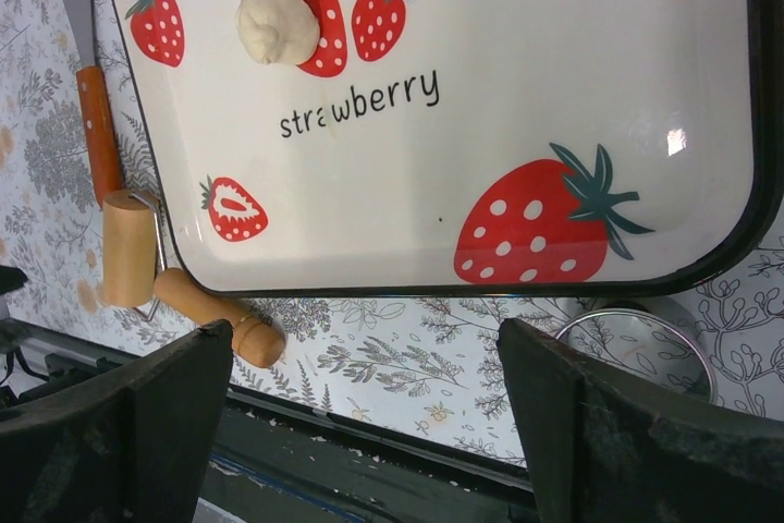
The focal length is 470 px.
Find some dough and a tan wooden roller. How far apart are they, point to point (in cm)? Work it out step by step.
Dough: at (278, 24), depth ≈ 24.0 cm
Tan wooden roller: at (259, 343), depth ≈ 32.5 cm
Gap in the image plane ≈ 18.0 cm
Depth gap = 32.5 - 24.0 = 8.5 cm
Straight-line distance = sqrt(gap in the image plane^2 + depth gap^2) = sqrt(18.0^2 + 8.5^2) = 19.9 cm
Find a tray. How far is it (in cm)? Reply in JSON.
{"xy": [525, 147], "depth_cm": 21.5}
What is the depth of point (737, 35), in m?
0.164
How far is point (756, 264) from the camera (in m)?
0.178
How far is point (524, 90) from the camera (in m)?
0.208
